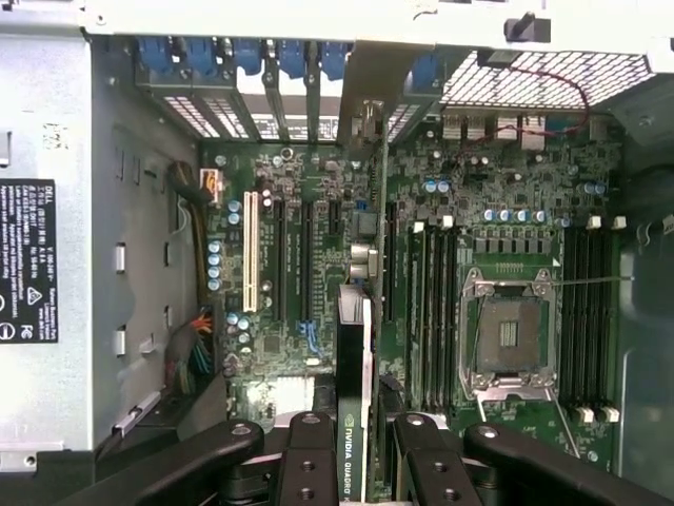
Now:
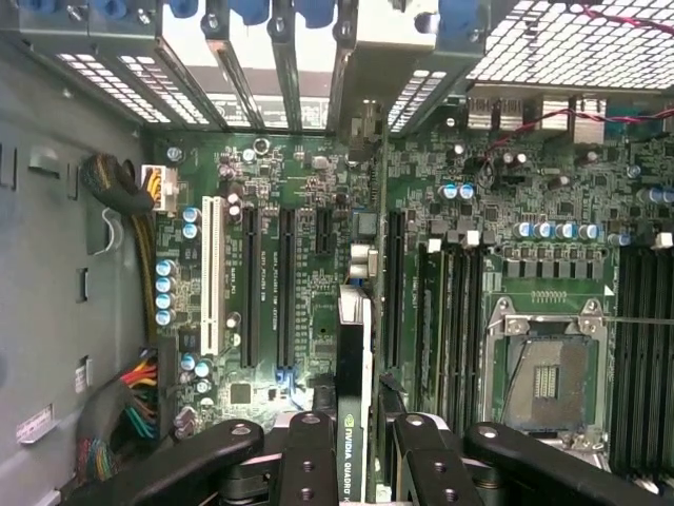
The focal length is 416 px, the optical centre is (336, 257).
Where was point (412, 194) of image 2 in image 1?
[402, 189]
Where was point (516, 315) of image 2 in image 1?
[484, 281]
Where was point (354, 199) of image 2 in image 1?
[357, 193]
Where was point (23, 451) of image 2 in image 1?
[142, 358]
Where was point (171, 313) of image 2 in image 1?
[219, 281]
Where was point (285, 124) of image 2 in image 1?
[305, 137]
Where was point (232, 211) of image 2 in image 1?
[265, 203]
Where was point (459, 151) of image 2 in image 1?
[437, 156]
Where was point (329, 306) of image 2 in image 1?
[339, 275]
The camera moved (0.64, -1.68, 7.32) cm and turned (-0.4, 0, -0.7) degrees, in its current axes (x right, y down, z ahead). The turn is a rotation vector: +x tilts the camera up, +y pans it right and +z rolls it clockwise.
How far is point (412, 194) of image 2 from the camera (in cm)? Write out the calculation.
In image 1: (402, 189)
Lens distortion: small
Without the rotation = (402, 189) rotated by (0.4, 0, 0.7) degrees = (403, 187)
Parallax in x = 403 - 412 = -9 px, too small to triangulate
Depth ≈ 24.1 cm
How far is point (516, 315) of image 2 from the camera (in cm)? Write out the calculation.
In image 1: (484, 281)
Lens distortion: small
Without the rotation = (484, 281) rotated by (0.4, 0, 0.7) degrees = (484, 280)
Parallax in y = 280 - 315 = -35 px
Pixels from centre = 280 - 257 = 23 px
Depth = (focal length * move down - pixels from centre * move ahead) / parallax = (416 * (-1.68) - 23 * 7.32) / (-35) = (-698.88 - 168.36) / (-35) = -867.24 / (-35) = 24.8 cm
